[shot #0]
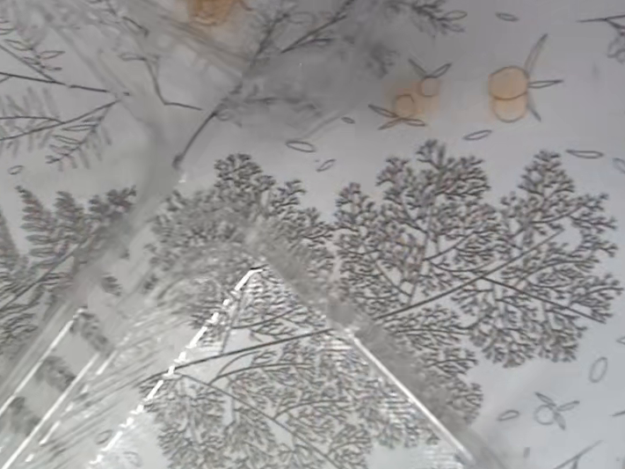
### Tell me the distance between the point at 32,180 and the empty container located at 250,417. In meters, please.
0.102

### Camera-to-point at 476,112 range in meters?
0.178

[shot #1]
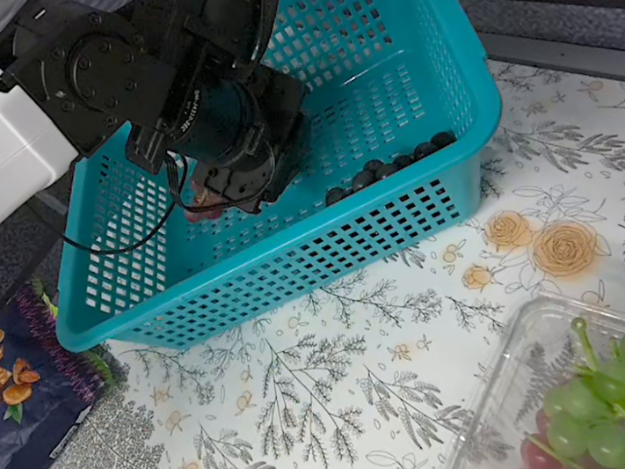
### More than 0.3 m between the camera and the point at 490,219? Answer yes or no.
Yes.

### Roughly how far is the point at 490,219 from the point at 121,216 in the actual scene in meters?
0.320

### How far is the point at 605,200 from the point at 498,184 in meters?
0.071

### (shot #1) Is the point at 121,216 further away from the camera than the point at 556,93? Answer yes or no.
Yes.

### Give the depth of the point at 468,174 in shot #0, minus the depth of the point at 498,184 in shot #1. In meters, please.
-0.263

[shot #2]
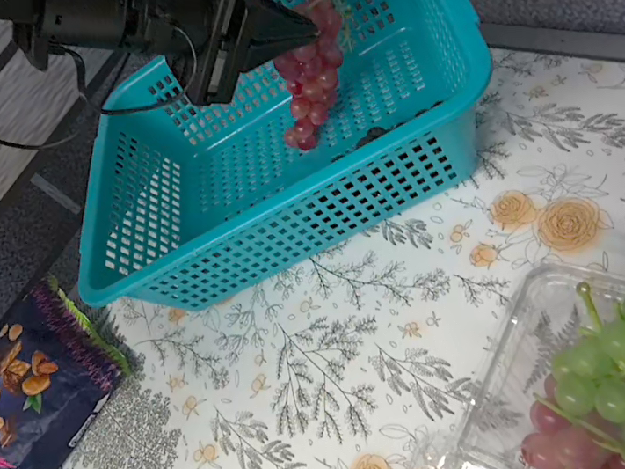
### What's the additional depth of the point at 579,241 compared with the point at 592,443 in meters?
0.103

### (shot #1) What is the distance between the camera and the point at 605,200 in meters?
0.400

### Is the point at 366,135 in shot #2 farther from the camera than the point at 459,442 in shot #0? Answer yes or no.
Yes.

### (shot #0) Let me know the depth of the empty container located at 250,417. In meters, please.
0.193

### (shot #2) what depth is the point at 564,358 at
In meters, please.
0.315

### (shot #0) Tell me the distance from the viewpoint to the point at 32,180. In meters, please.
0.190

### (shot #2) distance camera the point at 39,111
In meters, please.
0.653

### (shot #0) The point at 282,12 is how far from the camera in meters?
0.179

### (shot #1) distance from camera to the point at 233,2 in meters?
0.359

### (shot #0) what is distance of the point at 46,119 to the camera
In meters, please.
0.188

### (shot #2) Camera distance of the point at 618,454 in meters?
0.288

